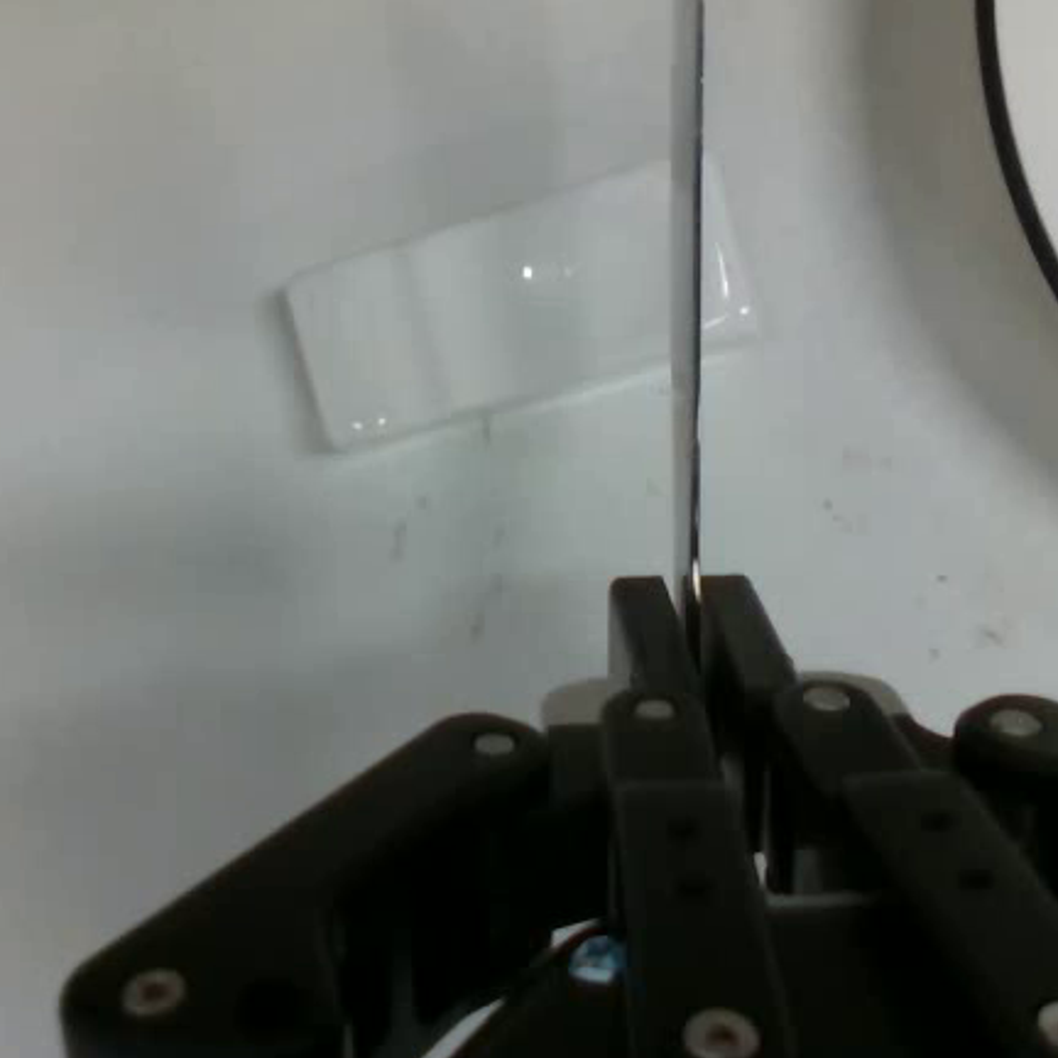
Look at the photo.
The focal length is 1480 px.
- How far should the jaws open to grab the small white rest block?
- 3.2 centimetres
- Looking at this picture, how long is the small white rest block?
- 6.4 centimetres
